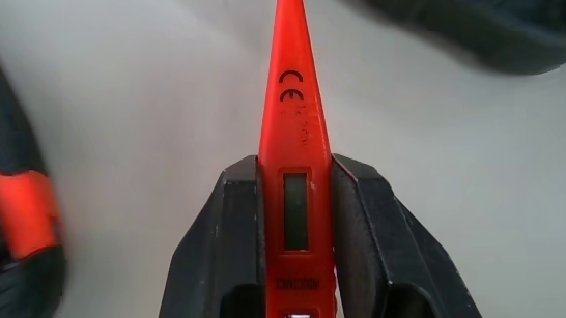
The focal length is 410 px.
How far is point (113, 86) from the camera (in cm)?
12.3
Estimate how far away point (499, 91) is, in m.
0.128
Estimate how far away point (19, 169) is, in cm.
10.7
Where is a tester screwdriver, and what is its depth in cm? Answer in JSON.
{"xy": [293, 159], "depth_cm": 8.8}
